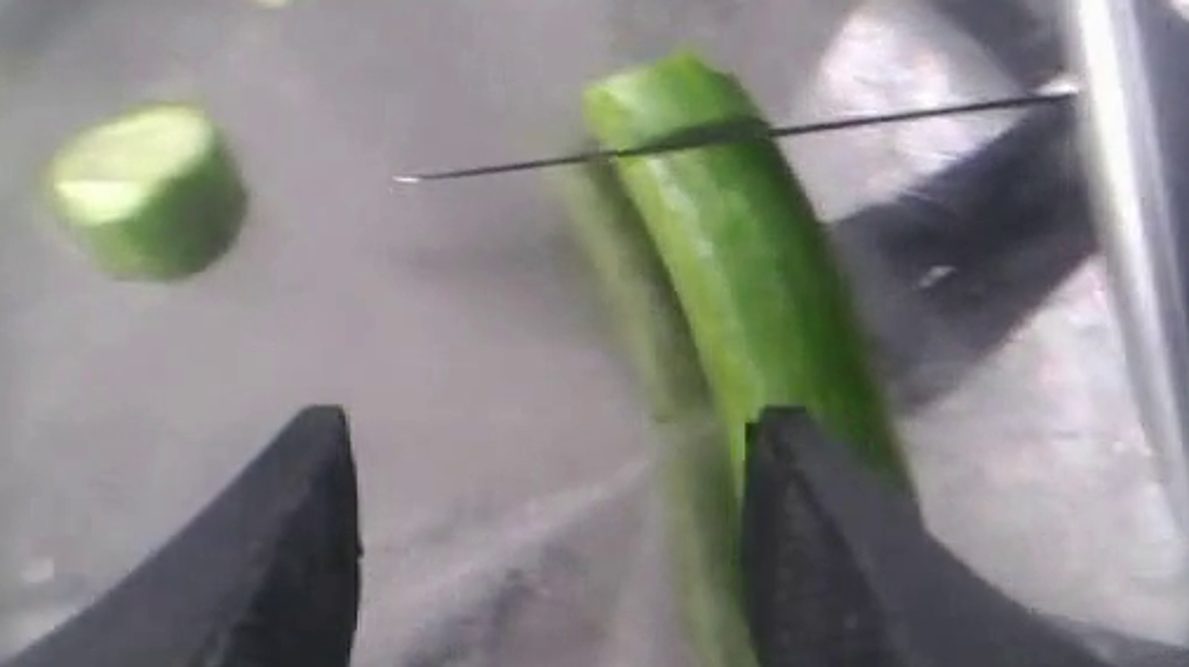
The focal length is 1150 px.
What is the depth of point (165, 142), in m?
0.185
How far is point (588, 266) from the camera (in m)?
0.198
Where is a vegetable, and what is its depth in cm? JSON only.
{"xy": [149, 193], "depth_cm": 18.0}
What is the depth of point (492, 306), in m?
0.191
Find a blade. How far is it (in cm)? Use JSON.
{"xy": [875, 118], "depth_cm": 22.6}
